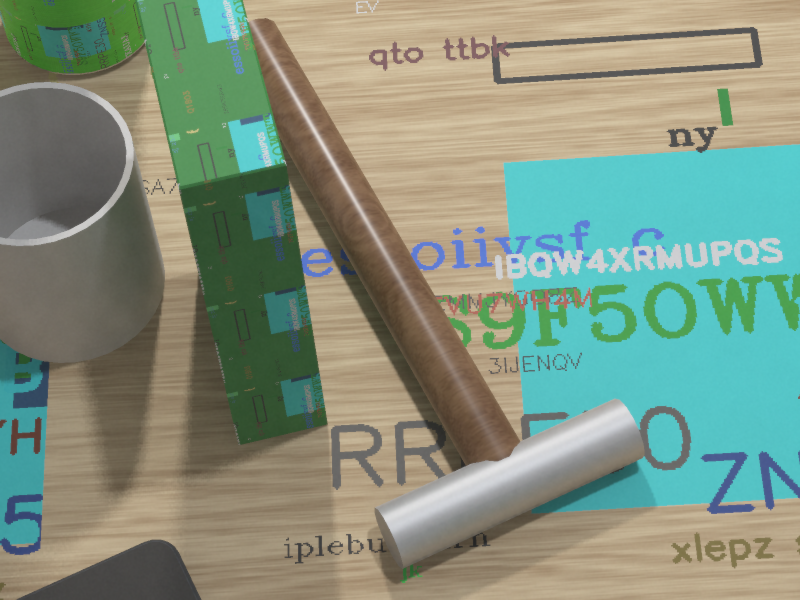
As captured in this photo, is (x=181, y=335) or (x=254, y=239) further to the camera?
(x=181, y=335)

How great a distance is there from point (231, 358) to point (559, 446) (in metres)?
0.138

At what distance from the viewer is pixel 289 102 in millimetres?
1004

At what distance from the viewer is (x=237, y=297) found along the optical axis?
2.775 feet

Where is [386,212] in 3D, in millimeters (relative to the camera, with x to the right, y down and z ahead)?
(-6, -39, 1000)

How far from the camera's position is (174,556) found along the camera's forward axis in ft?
2.972

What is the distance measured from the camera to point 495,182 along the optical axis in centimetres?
100.6

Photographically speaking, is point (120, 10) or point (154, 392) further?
point (120, 10)

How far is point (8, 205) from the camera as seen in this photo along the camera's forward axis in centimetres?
98.4

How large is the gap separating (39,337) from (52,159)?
8.1cm

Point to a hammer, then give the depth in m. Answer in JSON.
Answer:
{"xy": [433, 349], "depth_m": 0.931}

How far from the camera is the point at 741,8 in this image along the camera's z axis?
1052 mm

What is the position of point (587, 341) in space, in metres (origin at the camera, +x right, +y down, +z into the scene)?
(0.081, 0.018, 0.959)

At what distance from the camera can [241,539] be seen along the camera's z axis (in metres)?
0.917

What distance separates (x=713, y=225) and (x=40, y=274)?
29.7 cm

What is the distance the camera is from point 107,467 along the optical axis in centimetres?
93.8

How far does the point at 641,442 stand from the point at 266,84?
245mm

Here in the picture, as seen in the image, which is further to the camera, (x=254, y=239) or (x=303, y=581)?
(x=303, y=581)
